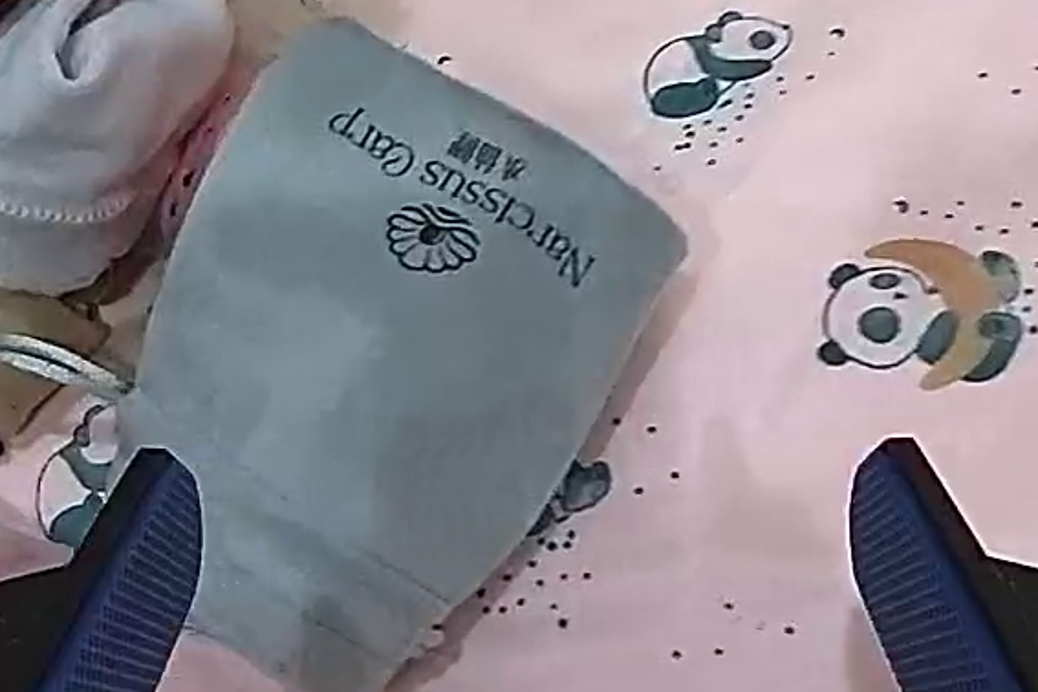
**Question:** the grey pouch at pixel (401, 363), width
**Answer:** The grey pouch at pixel (401, 363) measures 0.072 metres across.

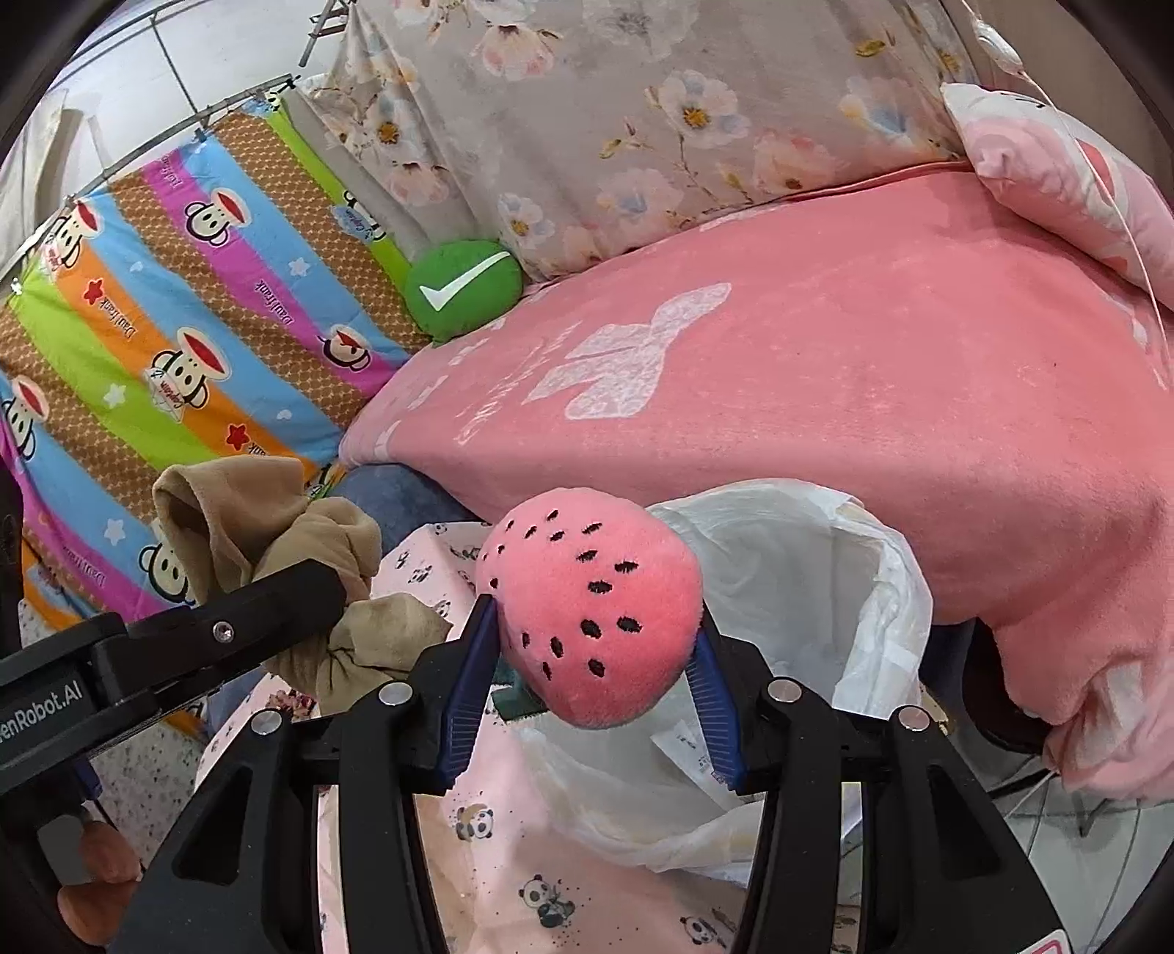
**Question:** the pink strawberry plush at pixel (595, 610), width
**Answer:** The pink strawberry plush at pixel (595, 610) measures 0.053 metres across.

